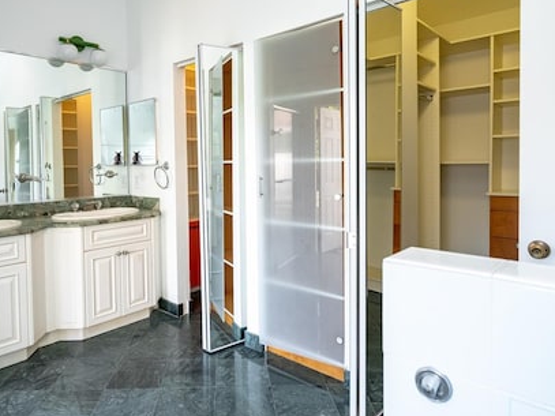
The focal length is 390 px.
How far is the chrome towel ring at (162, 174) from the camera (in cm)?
336.1
